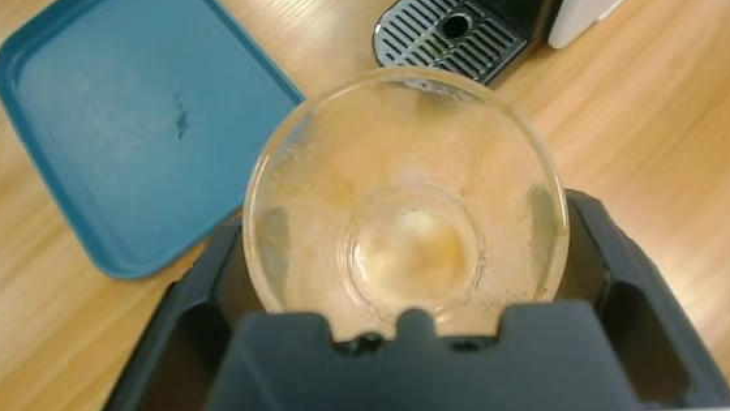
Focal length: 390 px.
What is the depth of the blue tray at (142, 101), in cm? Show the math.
Physical size ≈ 17.1 cm
Edges: (45, 183), (242, 31)
Size in the image = √((242 - 45)² + (183 - 31)²) = 249 px
Distance from the camera = focal length × physical size / size in the image = 390 × 17.1 / 249 = 26.8 cm
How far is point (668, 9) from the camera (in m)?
0.27
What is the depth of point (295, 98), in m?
0.27
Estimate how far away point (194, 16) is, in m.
0.29
